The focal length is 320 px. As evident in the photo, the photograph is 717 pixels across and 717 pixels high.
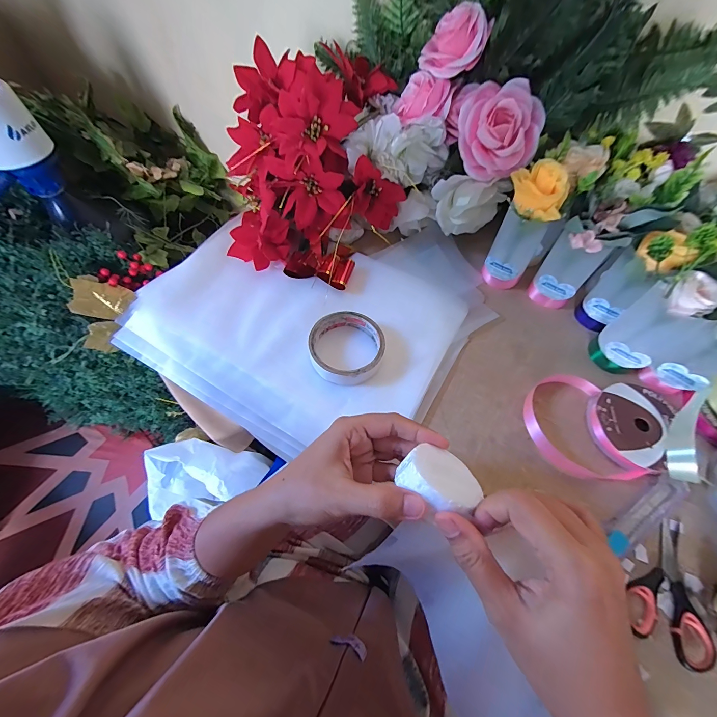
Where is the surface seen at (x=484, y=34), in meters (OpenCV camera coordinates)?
(0.137, -0.354, 0.354)

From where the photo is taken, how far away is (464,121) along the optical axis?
14.73 inches

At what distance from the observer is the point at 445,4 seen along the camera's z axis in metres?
0.399

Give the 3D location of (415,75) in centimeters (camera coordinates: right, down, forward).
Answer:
(7.2, -35.9, 41.0)

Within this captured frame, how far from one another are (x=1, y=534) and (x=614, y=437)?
1224 millimetres

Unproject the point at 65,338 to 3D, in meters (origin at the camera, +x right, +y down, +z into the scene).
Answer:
(-0.603, -0.040, 0.667)

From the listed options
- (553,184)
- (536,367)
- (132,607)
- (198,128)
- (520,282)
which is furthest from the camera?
(198,128)

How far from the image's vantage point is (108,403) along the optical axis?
759 mm

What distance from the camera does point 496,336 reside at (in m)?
0.413

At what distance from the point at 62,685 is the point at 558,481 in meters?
0.395

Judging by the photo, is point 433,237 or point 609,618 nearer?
point 609,618

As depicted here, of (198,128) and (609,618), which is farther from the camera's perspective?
(198,128)

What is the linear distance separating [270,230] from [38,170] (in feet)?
1.882

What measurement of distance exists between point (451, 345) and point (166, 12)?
3.152 feet

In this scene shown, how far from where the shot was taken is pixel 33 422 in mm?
922

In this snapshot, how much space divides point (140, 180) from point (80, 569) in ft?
2.944

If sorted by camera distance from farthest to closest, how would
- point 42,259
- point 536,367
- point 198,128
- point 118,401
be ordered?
point 198,128 → point 118,401 → point 42,259 → point 536,367

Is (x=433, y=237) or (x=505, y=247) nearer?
(x=505, y=247)

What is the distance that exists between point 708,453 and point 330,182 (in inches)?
20.85

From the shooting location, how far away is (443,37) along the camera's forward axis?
37.5 centimetres

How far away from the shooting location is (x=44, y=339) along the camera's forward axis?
26.67 inches

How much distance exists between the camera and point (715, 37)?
25.2 cm

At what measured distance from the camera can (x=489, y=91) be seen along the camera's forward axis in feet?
1.190
